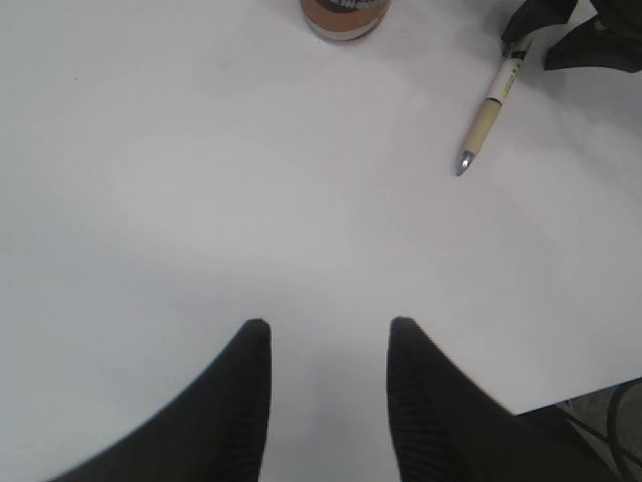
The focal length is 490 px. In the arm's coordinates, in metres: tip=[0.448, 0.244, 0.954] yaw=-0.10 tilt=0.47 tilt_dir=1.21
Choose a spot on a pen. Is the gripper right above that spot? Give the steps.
Pen: at (488, 113)
Going straight down, the gripper lands at: (287, 299)
Gap right in the picture ≈ 0.130 m
Gap up in the picture ≈ 0.121 m
Picture right, in the arm's axes = (cos(yaw), sin(yaw)) = (cos(-0.10), sin(-0.10)) = (0.995, -0.100)
Picture up, in the arm's axes = (-sin(yaw), cos(yaw)) = (0.100, 0.995)
Move = gap right · picture right + gap up · picture up = 0.130 · (0.995, -0.100) + 0.121 · (0.100, 0.995) = (0.141, 0.107) m
Target = tip + move = (0.448, 0.244) + (0.141, 0.107) = (0.589, 0.351) m
Length of the move = √(0.141² + 0.107²) = 0.177 m
Lined up (within 0.02 m)? 0.177 ≥ 0.02, so no
